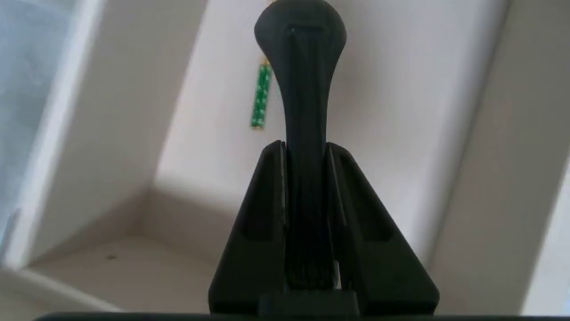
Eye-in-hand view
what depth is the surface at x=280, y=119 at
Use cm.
Close to 33.2 centimeters.
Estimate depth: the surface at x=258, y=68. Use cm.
33.8 centimeters.
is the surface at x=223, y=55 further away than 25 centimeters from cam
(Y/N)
Y
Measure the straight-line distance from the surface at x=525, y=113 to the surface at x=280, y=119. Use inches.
It comes to 8.7 inches.
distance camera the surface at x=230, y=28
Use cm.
That's 34.1 centimeters.
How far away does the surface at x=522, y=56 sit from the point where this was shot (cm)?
I'd estimate 25.1 centimeters.
